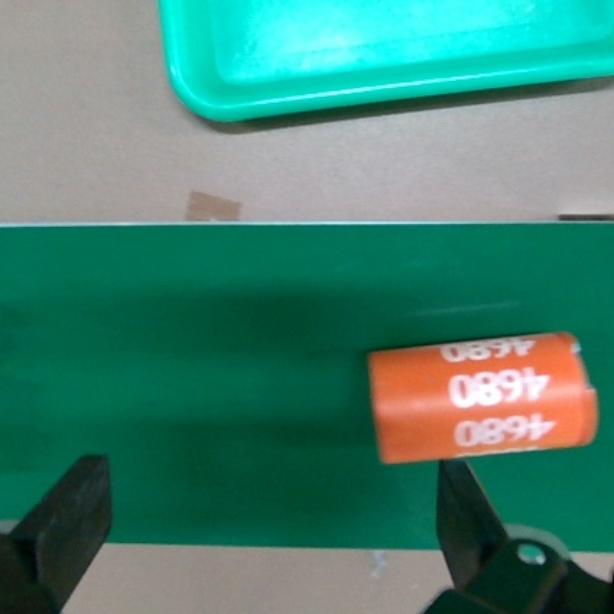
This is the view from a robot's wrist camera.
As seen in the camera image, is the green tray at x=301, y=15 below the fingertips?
no
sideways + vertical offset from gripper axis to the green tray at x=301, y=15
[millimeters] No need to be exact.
right 5; up 178
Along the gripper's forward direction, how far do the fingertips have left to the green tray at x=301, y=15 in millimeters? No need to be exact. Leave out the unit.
152
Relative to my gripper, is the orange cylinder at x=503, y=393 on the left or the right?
right
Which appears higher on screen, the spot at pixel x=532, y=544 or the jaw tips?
the jaw tips
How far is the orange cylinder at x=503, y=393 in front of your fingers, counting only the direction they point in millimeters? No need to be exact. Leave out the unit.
49
